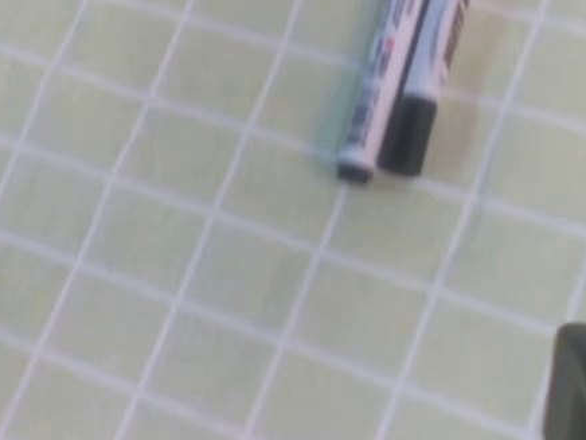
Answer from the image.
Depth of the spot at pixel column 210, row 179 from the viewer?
339 millimetres

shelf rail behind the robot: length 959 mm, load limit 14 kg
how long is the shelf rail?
The shelf rail is 959 mm long.

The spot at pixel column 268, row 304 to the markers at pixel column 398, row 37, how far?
119 millimetres

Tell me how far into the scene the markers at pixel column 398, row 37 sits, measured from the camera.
326 millimetres

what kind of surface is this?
A pale green surface with a light grid pattern.

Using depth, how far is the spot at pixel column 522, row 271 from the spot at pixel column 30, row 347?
200 millimetres

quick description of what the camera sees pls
Two marker-like pens with dark ends lie side by side on a pale green surface with a light grid, and part of a dark object shows at the lower right edge.

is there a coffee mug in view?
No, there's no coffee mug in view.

